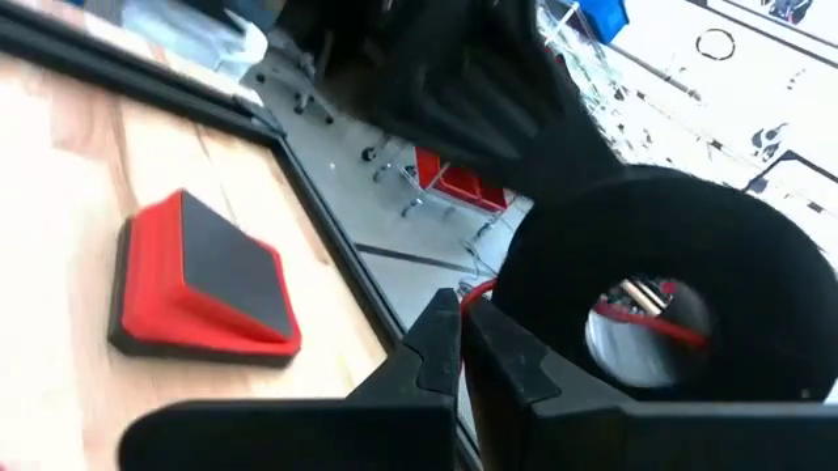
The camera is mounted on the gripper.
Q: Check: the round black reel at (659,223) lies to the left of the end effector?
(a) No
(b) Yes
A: (a) No
